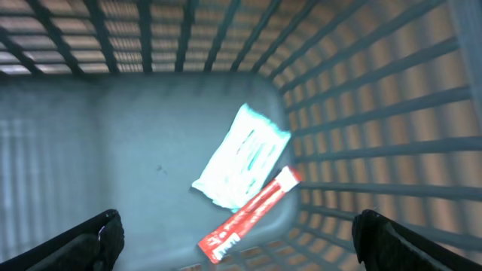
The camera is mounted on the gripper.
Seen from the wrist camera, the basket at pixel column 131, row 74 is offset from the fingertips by 13 centimeters left.
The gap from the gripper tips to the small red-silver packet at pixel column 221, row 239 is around 21 centimeters.
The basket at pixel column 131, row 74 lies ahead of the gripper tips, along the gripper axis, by 22 centimeters.
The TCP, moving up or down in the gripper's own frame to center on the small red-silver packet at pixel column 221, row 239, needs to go 16 centimeters down.
